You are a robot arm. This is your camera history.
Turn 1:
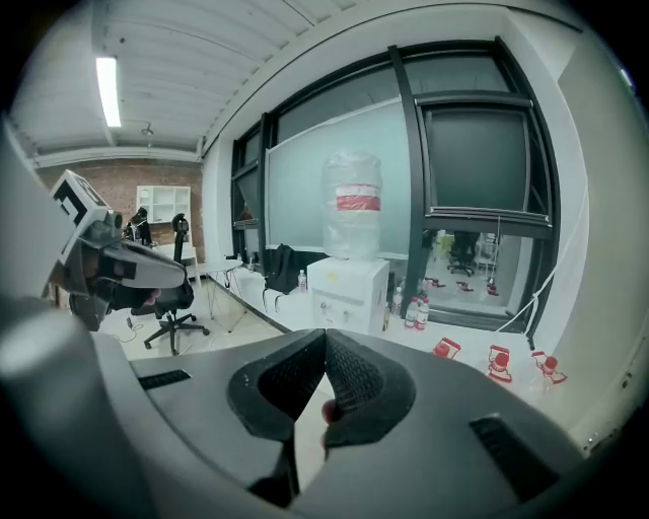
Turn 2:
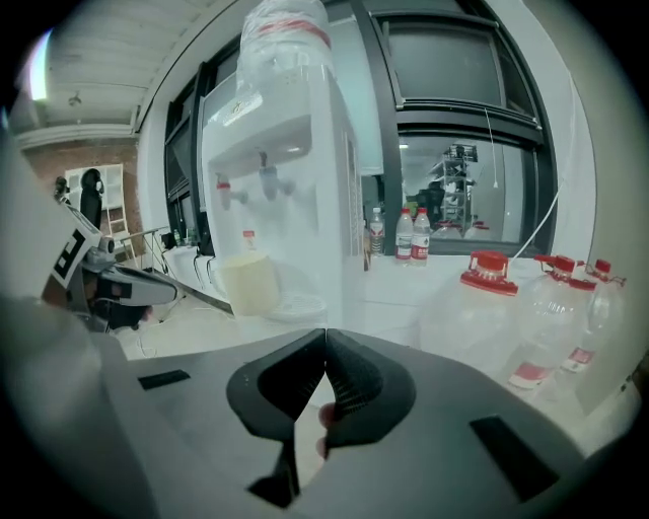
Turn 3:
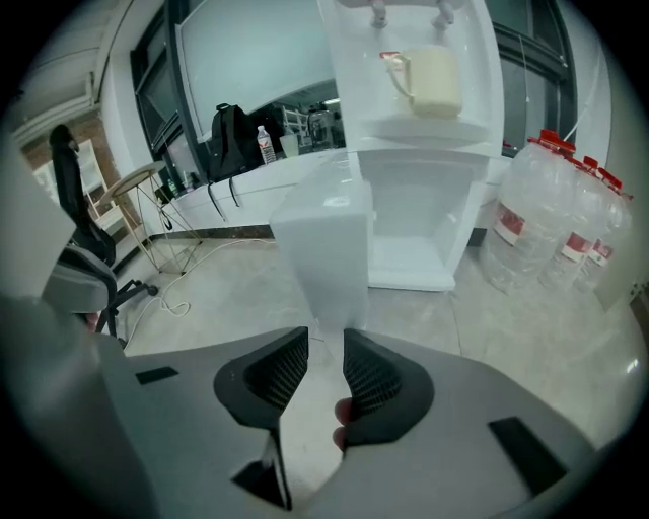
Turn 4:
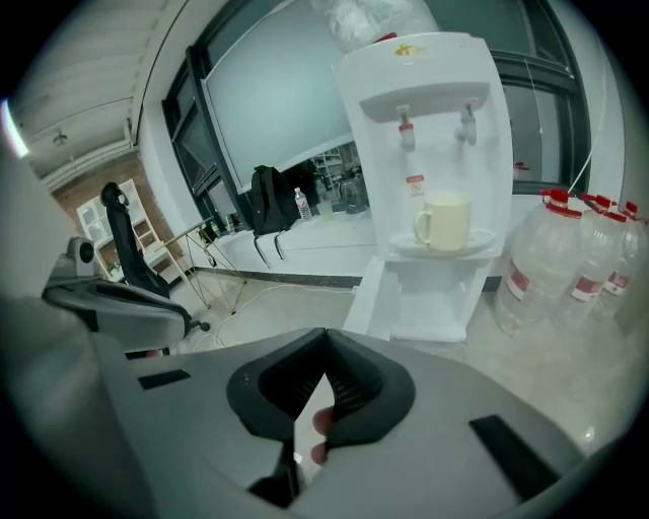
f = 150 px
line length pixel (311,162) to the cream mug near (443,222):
1.01 m.
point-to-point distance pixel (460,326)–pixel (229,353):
0.68 m.
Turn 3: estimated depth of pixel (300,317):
0.45 m.
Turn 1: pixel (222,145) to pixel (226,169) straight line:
0.45 m.
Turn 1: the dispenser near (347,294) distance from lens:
0.58 m.
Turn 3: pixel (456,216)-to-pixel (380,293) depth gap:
0.13 m.
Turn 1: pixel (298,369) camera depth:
0.07 m.
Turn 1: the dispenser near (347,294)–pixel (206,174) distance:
3.44 m.
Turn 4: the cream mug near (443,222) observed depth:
0.21 m.
